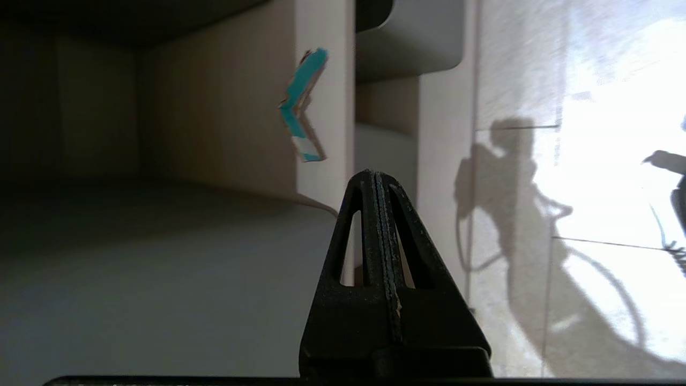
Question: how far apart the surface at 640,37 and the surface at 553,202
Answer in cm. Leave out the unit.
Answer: 30.0

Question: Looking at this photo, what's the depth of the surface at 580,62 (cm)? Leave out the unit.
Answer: 61.9

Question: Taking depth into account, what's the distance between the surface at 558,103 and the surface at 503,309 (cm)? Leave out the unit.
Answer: 42.4

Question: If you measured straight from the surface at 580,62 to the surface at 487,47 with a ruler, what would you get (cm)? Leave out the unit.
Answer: 17.2

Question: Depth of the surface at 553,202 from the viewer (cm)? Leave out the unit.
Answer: 66.0

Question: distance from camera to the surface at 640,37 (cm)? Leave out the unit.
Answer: 56.7

